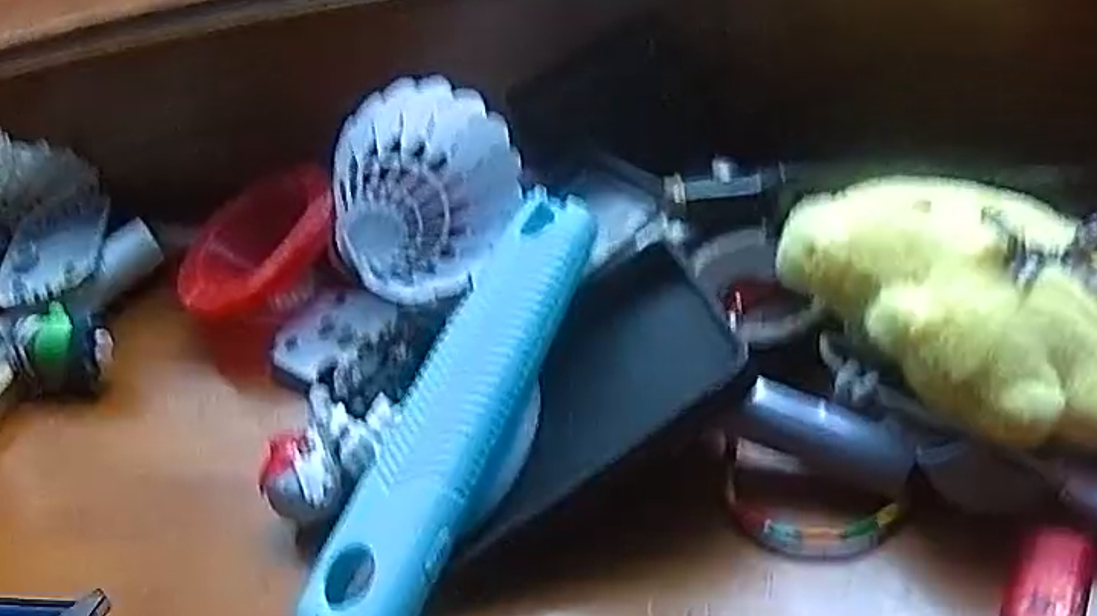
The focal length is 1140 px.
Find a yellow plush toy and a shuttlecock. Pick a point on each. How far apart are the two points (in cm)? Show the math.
Yellow plush toy: pixel (961, 293), depth ≈ 26.1 cm
Shuttlecock: pixel (423, 194), depth ≈ 33.5 cm
Offset across the image ≈ 15.1 cm
Depth offset = 33.5 − 26.1 = 7.4 cm
Distance = √(offset across the image² + depth offset²) = √(15.1² + 7.4²) = 16.8 cm
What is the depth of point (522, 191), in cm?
34.8
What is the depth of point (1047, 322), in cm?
25.8
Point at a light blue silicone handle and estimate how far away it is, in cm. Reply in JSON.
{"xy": [450, 430], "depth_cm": 28.6}
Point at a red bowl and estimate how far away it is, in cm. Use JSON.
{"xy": [255, 250], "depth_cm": 39.4}
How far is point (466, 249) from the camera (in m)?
0.342
